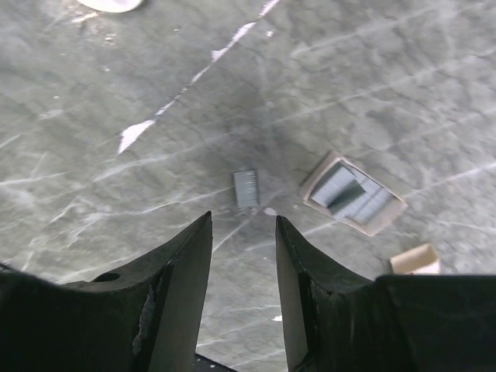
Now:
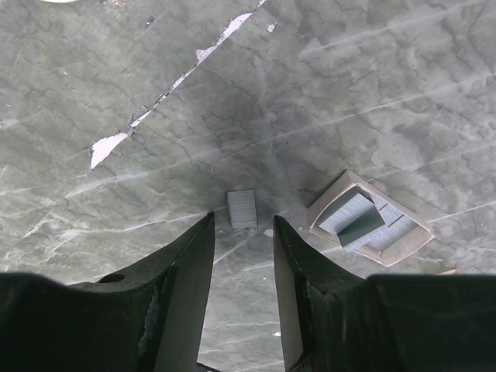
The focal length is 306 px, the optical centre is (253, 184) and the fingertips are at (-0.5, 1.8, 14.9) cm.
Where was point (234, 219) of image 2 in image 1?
[239, 198]
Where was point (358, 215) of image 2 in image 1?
[344, 188]
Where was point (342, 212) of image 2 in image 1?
[331, 185]
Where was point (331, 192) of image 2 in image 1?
[320, 169]
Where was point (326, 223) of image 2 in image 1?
[318, 196]
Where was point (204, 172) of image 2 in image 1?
[215, 154]
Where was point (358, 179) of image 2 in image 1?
[341, 156]
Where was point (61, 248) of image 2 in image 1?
[84, 232]
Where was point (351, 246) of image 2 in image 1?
[339, 216]
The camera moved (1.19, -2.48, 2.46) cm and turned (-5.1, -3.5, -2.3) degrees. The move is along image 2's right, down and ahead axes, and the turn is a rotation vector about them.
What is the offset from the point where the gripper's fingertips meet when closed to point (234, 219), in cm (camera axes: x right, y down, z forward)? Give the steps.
In image 1: (239, 198)
Lens distortion: small
Without the rotation = (239, 198) rotated by (5.1, 3.5, 2.3) degrees = (258, 171)
Parallax in y = 171 − 219 = -48 px
Pixels from centre = 171 − 184 = -13 px
Depth = (focal length × move down − pixels from centre × move ahead) ÷ parallax = (306 × (-2.48) − (-13) × 2.46) ÷ (-48) = (-758.88 − (-31.98)) ÷ (-48) = -726.9 ÷ (-48) = 15.1 cm
Right of the camera = (x − centre x) × depth ÷ focal length = (234 − 253) × 15.1 ÷ 306 = -0.9 cm
Down from the camera = (y − centre y) × depth ÷ focal length = (219 − 184) × 15.1 ÷ 306 = 1.7 cm
From the fingertips = (right, down, depth) − fingertips = (-0.9, 1.7, 15.1) − (-0.5, 1.8, 14.9) = (-0.4, -0.1, 0.2) cm
Between the fingers? yes
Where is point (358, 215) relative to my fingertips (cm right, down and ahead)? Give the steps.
In image 1: (344, 188)
Lens distortion: small
Without the rotation = (344, 188) rotated by (5.1, 3.5, 2.3) degrees = (365, 165)
Parallax in y = 165 − 215 = -50 px
Pixels from centre = 165 − 184 = -19 px
Depth = (focal length × move down − pixels from centre × move ahead) ÷ parallax = (306 × (-2.48) − (-19) × 2.46) ÷ (-50) = (-758.88 − (-46.74)) ÷ (-50) = -712.14 ÷ (-50) = 14.2 cm
Right of the camera = (x − centre x) × depth ÷ focal length = (358 − 253) × 14.2 ÷ 306 = 4.9 cm
Down from the camera = (y − centre y) × depth ÷ focal length = (215 − 184) × 14.2 ÷ 306 = 1.4 cm
From the fingertips = (right, down, depth) − fingertips = (4.9, 1.4, 14.2) − (-0.5, 1.8, 14.9) = (5.4, -0.4, -0.7) cm
Between the fingers? no
